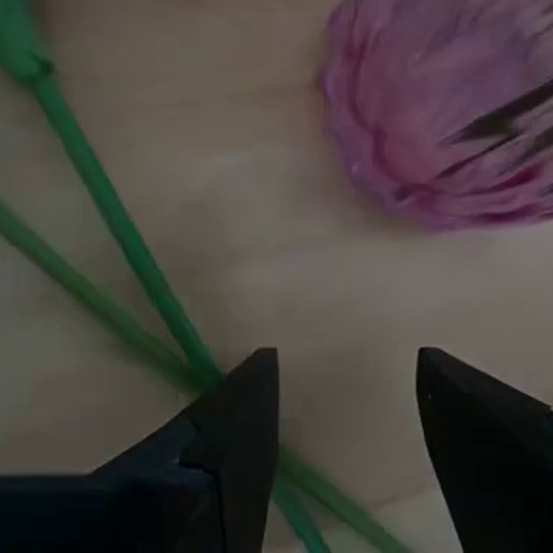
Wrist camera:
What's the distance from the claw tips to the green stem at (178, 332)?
0.042m
